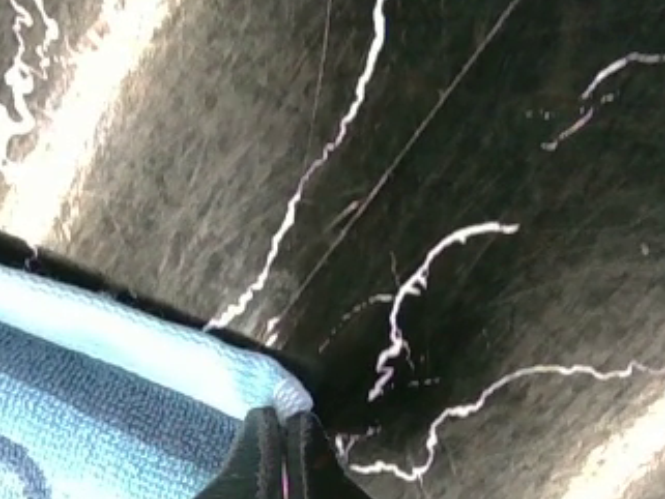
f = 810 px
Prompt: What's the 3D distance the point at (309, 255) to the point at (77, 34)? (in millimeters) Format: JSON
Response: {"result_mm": 54}

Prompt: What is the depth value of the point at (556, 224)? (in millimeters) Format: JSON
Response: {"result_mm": 135}

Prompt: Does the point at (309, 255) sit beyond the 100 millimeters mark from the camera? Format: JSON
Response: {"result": true}

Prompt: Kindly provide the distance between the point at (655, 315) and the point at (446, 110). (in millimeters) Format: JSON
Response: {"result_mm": 49}

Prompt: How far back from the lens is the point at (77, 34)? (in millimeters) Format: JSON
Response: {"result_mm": 139}

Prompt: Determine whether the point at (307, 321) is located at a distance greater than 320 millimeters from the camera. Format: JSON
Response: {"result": false}

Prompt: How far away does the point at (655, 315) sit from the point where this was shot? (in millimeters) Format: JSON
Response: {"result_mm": 137}

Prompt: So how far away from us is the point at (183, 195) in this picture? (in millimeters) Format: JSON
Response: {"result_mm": 143}

